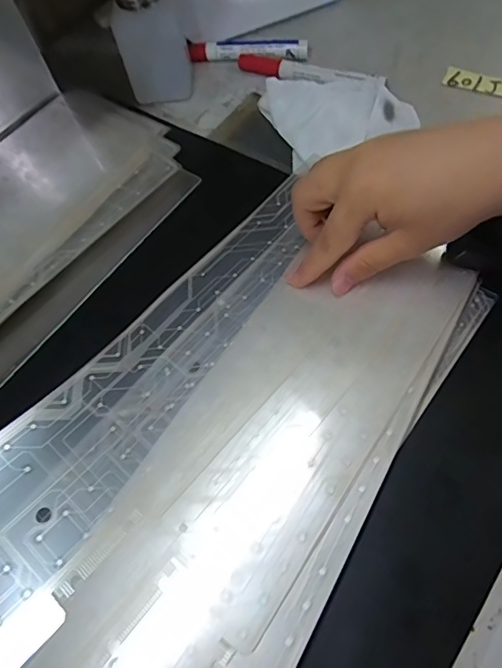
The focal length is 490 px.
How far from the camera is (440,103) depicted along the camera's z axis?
1.394 feet

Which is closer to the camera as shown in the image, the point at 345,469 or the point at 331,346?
the point at 345,469

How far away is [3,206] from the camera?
0.40 m

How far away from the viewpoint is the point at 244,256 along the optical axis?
36.2 centimetres

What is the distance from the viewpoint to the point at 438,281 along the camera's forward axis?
336mm

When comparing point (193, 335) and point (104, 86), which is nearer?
point (193, 335)

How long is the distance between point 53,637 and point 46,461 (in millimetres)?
96

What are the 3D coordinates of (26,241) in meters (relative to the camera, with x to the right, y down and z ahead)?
(-0.172, -0.070, 0.378)

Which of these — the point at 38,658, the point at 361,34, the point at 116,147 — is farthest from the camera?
the point at 361,34

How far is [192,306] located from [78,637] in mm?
207

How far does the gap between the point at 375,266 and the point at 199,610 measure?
22.4cm

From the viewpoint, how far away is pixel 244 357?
321 mm

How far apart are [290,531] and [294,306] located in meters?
0.14

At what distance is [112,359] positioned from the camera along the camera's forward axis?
0.34 meters

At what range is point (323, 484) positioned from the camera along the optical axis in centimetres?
27.8

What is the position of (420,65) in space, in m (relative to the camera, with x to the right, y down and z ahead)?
(0.156, -0.248, 0.453)

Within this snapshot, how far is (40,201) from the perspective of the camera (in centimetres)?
39.9

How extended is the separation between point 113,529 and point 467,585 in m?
0.20

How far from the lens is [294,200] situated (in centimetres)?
32.6

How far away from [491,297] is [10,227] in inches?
14.32

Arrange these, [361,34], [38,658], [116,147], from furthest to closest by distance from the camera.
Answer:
[361,34]
[116,147]
[38,658]

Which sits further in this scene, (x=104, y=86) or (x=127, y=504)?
(x=104, y=86)

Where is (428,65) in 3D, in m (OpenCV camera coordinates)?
(0.164, -0.247, 0.454)
